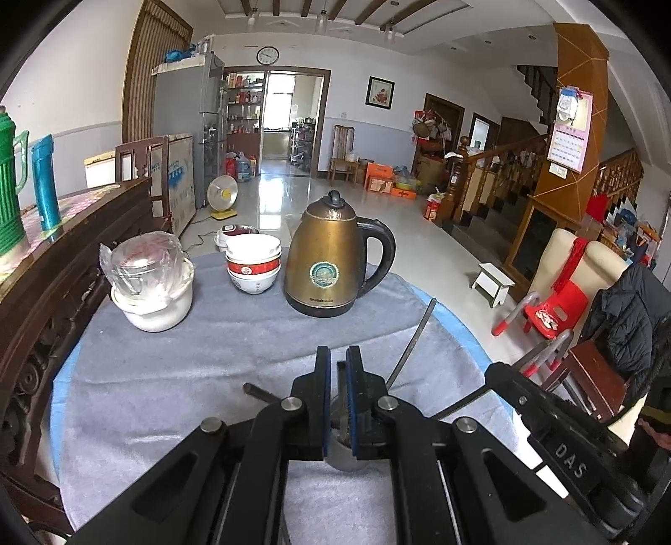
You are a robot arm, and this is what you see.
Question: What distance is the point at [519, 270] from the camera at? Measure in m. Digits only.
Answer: 1.858

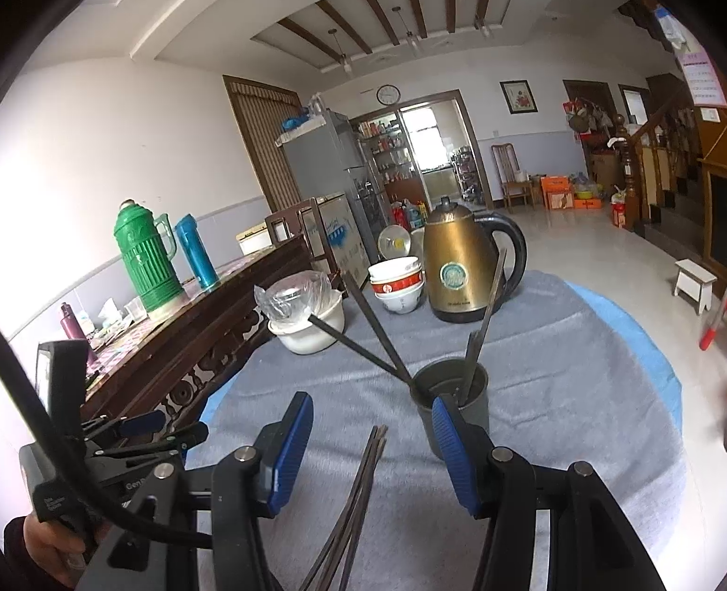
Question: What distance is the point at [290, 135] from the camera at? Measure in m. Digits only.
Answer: 2.723

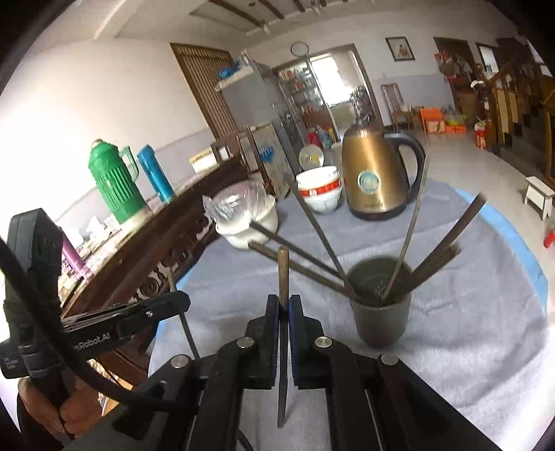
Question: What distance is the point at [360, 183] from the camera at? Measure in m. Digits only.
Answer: 0.427

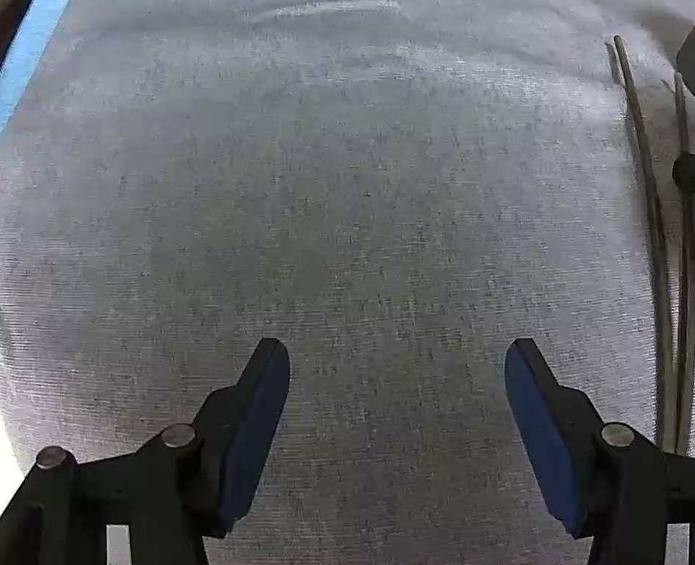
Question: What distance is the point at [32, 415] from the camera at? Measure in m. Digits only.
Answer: 0.146

